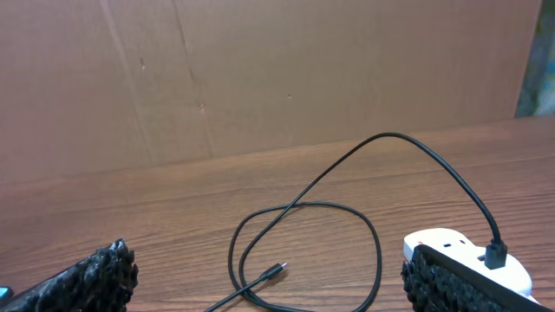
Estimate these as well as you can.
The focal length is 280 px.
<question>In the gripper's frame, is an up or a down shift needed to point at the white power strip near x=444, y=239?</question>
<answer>Down</answer>
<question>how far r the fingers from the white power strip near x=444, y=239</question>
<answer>Approximately 27.6 centimetres</answer>
